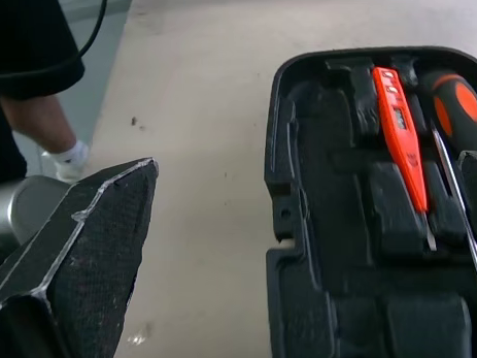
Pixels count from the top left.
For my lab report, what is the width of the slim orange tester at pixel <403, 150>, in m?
0.017 metres

